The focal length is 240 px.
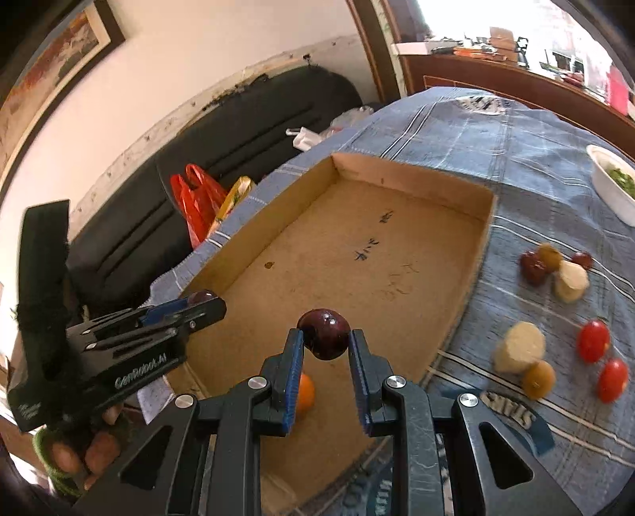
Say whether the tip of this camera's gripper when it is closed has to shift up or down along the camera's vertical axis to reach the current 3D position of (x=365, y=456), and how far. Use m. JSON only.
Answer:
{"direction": "down", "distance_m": 0.083}

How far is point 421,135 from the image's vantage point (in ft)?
1.077

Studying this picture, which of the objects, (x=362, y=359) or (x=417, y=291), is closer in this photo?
(x=362, y=359)

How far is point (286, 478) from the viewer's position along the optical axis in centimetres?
12.6

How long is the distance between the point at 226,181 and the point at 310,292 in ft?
3.134

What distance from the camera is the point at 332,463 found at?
126 mm

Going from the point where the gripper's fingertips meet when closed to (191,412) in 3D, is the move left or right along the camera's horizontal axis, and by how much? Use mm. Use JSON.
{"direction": "left", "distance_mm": 41}

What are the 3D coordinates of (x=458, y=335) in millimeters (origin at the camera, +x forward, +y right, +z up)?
(155, 98, -46)

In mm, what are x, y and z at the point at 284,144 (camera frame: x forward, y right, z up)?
(986, -178, 583)

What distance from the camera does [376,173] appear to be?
266 millimetres

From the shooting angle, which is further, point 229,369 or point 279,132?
point 279,132

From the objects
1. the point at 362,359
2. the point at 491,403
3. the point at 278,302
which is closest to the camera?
the point at 362,359

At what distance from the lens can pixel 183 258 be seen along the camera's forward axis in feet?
3.278

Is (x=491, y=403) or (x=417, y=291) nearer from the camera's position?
(x=491, y=403)

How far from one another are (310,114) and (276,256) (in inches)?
40.46

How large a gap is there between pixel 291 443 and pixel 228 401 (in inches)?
4.39

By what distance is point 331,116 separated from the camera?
100.6cm

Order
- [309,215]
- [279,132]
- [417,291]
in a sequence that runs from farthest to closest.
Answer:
1. [279,132]
2. [309,215]
3. [417,291]

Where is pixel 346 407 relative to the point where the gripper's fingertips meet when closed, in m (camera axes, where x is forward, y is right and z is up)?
(0.019, 0.014, -0.054)

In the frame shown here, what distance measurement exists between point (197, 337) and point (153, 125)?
4.155ft

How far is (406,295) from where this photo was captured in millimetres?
184

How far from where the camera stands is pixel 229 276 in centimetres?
24.8

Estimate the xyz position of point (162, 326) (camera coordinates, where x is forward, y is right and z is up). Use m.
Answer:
(0.115, -0.092, -0.030)

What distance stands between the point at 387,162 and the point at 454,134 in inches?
7.41

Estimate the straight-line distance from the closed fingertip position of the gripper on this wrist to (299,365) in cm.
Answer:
3.6

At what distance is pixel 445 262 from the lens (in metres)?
0.190
